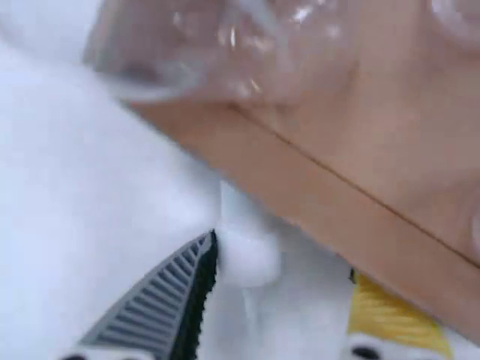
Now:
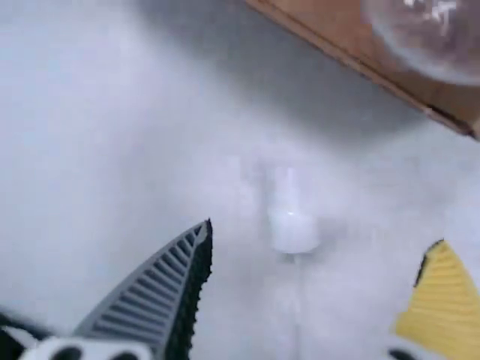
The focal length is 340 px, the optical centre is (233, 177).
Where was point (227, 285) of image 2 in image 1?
out of view
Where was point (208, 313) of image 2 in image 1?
out of view
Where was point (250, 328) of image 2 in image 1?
out of view
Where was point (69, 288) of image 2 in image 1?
out of view
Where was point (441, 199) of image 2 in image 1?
out of view
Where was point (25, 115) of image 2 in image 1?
out of view
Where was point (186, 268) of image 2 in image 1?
on the gripper
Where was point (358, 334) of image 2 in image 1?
out of view
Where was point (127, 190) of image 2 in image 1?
out of view
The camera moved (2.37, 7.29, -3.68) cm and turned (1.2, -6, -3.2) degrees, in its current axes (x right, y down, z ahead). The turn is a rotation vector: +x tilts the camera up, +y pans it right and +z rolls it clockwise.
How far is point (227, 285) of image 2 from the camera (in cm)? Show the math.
Match in image 1: out of view, so can't triangulate
Estimated depth ≈ 17.9 cm
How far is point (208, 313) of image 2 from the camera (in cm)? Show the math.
Match in image 1: out of view, so can't triangulate
Estimated depth ≈ 18.9 cm
